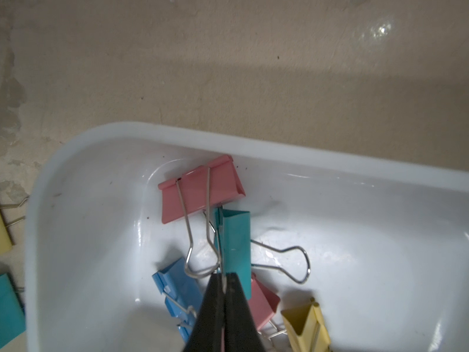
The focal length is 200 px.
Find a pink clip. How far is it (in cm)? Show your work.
Location: (226, 187)
Edges: (162, 202), (237, 174)
Size in pixels = √((237 - 162)² + (202 - 174)²) = 80 px
Physical size ≈ 4.8 cm
Depth = focal length × physical size / size in pixels = 200 × 4.8 / 80 = 12.0 cm
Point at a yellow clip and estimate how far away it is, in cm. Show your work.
Location: (308, 335)
Edges: (287, 335), (324, 323)
Size in pixels = √((324 - 287)² + (335 - 323)²) = 39 px
Physical size ≈ 2.6 cm
Depth = focal length × physical size / size in pixels = 200 × 2.6 / 39 = 13.3 cm
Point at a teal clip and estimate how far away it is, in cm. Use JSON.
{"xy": [239, 245], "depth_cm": 11.2}
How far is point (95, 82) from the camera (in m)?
0.120
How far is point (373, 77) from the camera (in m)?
0.107
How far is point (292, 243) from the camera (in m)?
0.127
